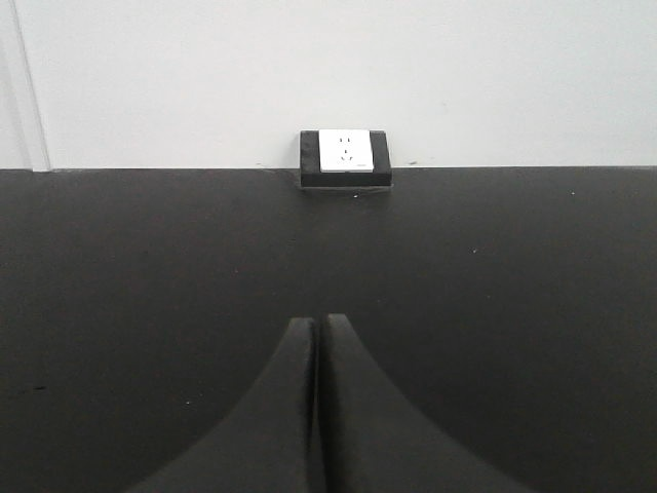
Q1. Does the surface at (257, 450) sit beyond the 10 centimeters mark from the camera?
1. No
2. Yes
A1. 1

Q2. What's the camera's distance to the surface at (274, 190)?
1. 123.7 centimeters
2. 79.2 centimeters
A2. 2

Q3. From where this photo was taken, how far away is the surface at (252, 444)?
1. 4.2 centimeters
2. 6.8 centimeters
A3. 2

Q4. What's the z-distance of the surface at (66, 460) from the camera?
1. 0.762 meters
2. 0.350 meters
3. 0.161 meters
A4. 2

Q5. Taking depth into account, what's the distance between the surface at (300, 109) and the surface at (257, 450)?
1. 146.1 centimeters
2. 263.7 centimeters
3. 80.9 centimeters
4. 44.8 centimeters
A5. 3

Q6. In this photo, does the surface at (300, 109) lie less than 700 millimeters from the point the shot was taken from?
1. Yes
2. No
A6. 2

